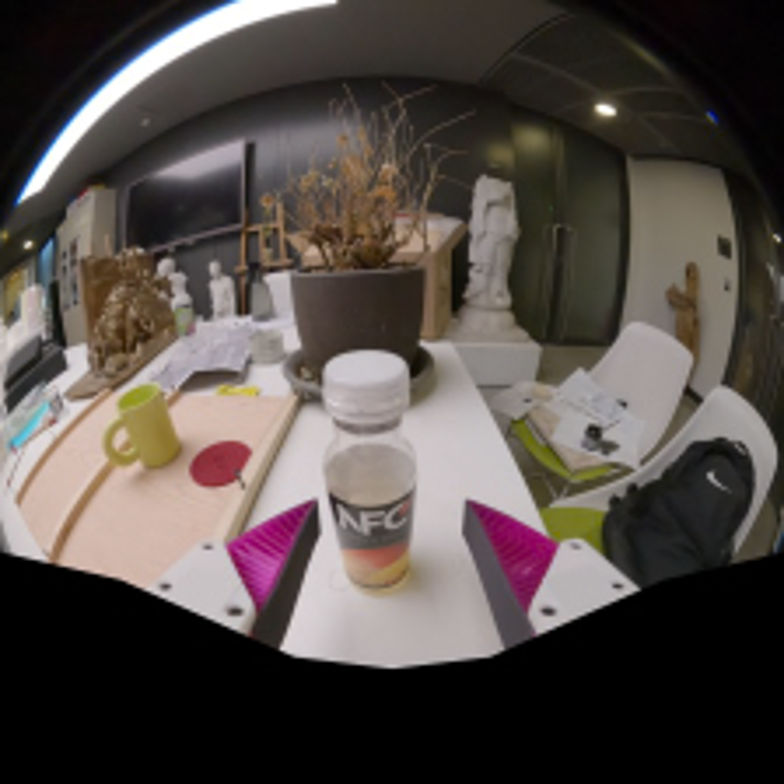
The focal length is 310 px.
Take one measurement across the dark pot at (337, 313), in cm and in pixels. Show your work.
Actual size: about 19.8 cm
Edge pixels: (297, 324), (423, 316)
Size in pixels = sqrt((423 - 297)^2 + (324 - 316)^2) = 126 px
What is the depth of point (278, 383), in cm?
54.7
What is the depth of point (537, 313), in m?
2.832
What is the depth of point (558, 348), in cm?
293.3
